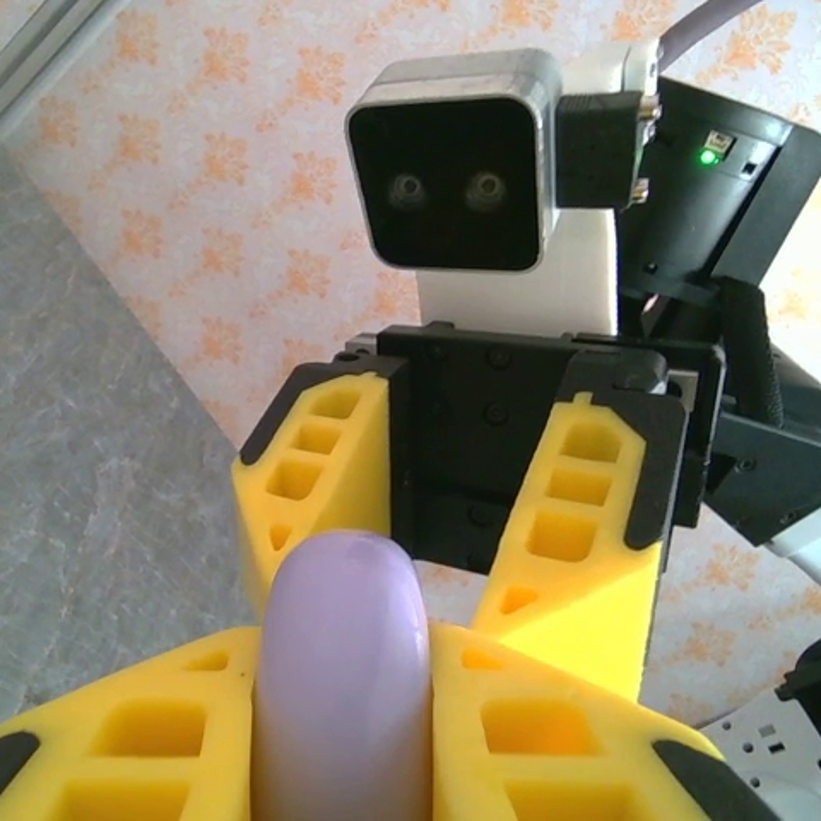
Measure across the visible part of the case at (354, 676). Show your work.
True size ≈ 1.8 cm
Edge pixels: (259, 676), (430, 676)
Apparent size = 430 - 259 = 171 px
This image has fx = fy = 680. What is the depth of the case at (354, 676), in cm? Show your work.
Depth = focal length × true size / apparent size = 680 × 1.8 / 171 = 7.2 cm
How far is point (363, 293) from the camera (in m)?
0.686
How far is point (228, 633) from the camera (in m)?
0.084
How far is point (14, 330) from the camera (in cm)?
52.9
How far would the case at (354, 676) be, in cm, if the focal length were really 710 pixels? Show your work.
Depth = focal length × true size / apparent size = 710 × 1.8 / 171 = 7.5 cm
